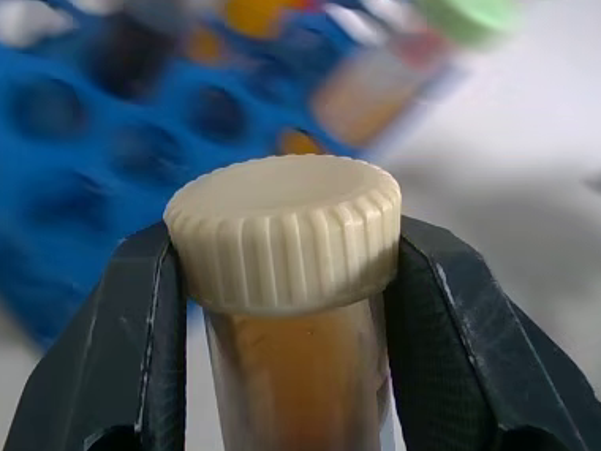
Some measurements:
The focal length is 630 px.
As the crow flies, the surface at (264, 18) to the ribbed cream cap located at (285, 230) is 189 mm.
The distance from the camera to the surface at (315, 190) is 91 mm.
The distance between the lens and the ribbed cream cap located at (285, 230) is 82 mm.
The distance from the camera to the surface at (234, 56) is 254 mm.
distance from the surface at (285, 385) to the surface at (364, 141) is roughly 180 mm
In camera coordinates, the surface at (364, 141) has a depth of 259 mm.
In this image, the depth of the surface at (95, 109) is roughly 202 mm.
